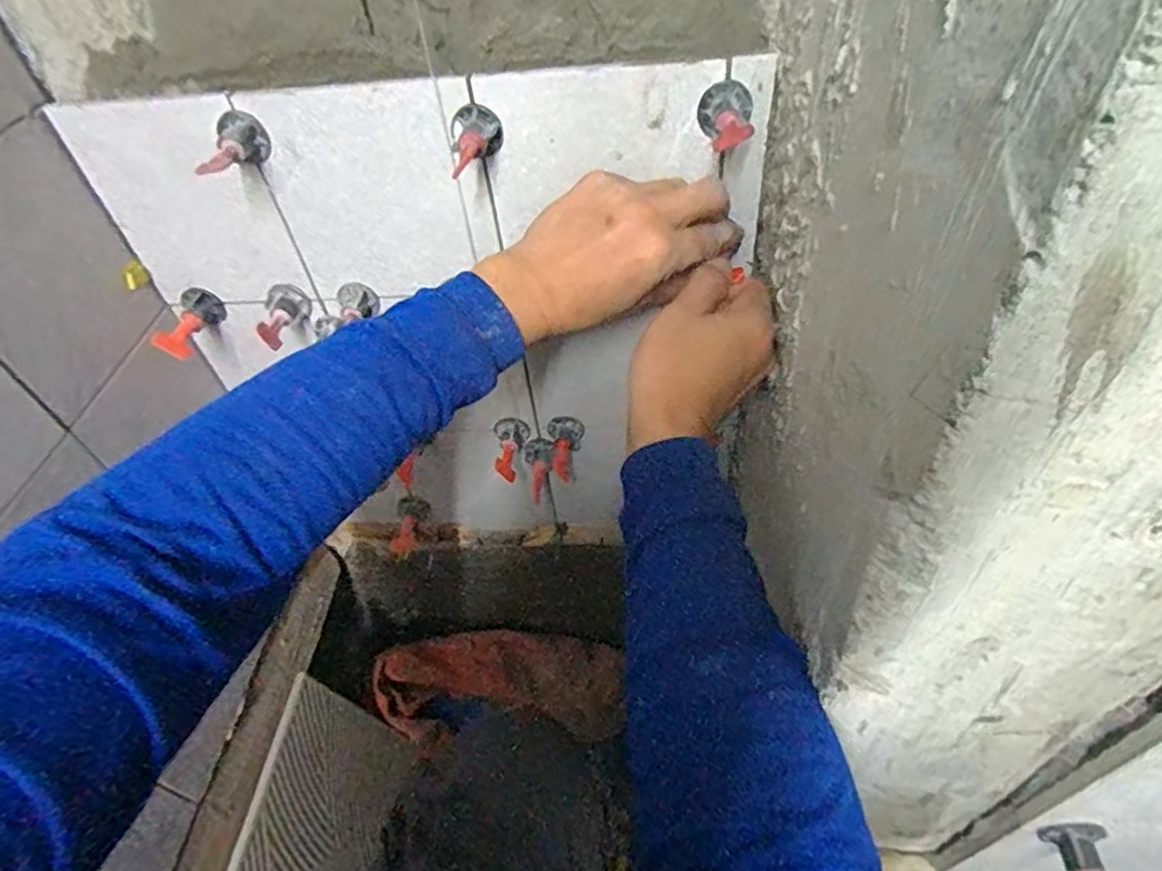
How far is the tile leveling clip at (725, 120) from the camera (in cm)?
36.7
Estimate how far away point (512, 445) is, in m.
0.570
